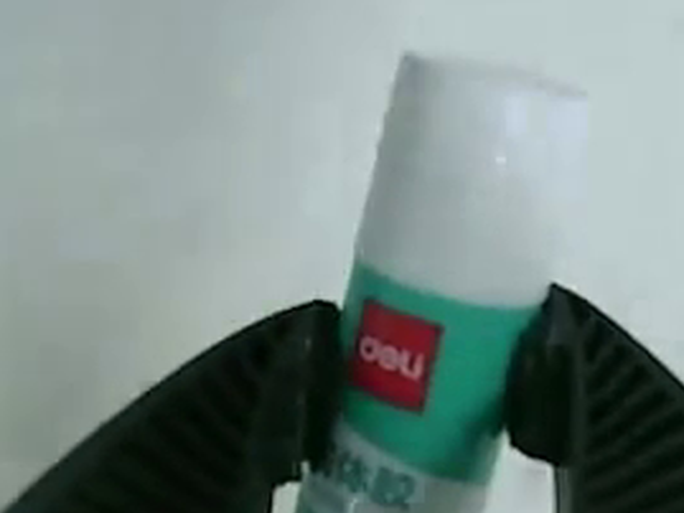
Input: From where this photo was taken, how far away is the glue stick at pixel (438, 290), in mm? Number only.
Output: 131
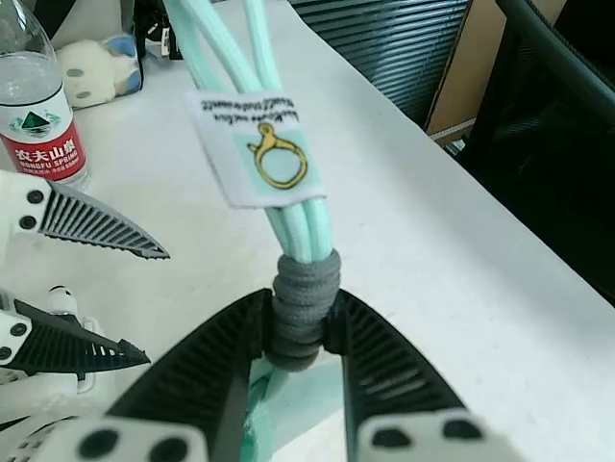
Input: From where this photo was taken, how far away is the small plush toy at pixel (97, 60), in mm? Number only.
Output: 476
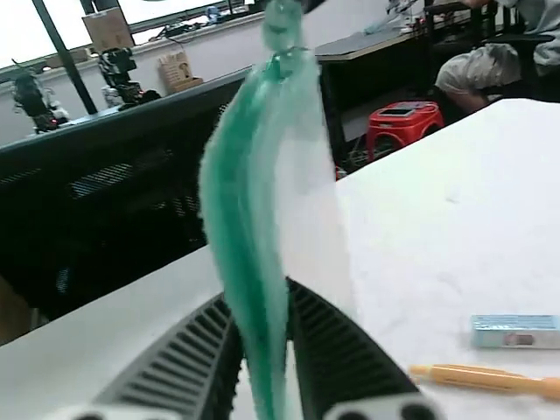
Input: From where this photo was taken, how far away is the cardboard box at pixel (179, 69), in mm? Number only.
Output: 2144
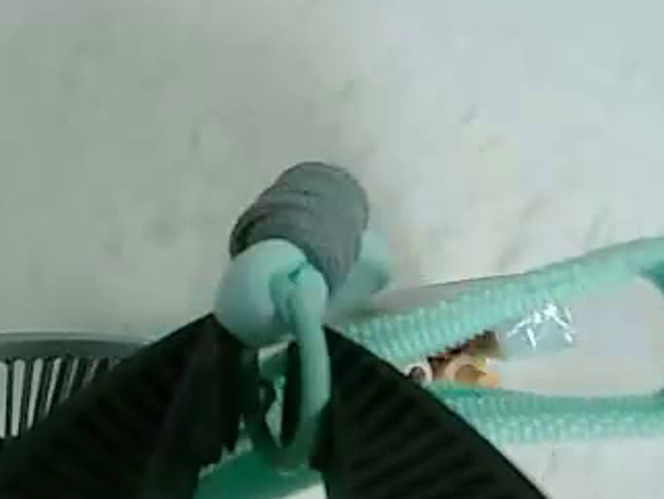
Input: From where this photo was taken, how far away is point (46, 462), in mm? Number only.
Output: 102
